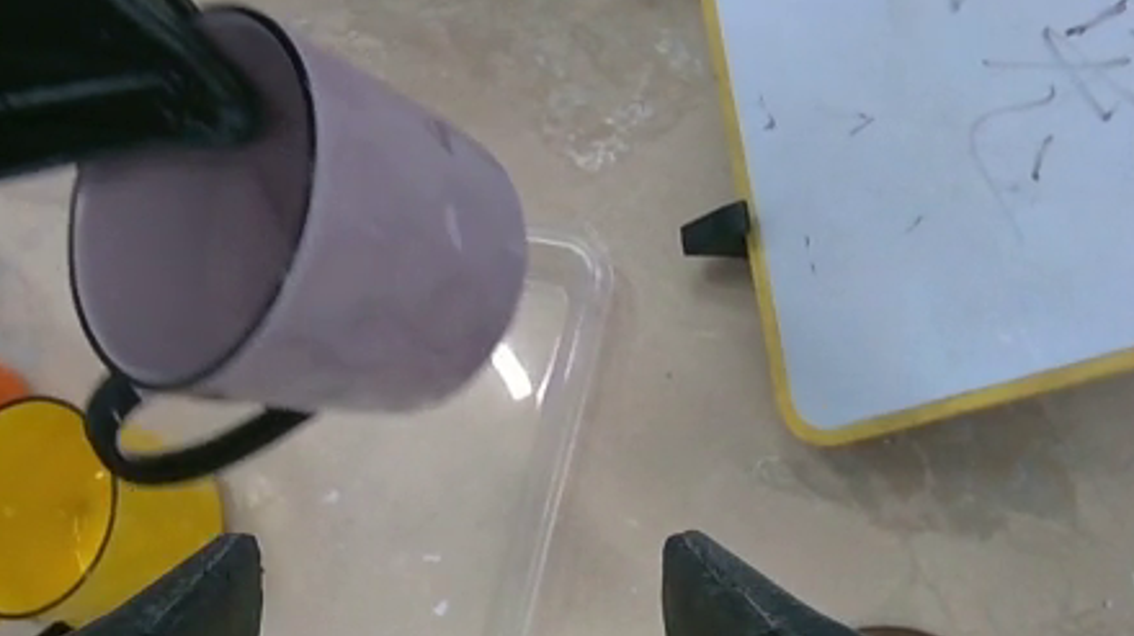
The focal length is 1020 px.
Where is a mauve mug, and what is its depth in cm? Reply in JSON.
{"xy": [328, 263], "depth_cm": 21.0}
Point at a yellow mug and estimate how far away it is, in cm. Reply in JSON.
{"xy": [47, 539], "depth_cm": 43.1}
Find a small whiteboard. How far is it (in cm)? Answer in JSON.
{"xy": [998, 19], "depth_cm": 33.4}
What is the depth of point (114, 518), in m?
0.38
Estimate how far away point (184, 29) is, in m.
0.22
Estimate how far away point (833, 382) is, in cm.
37.0
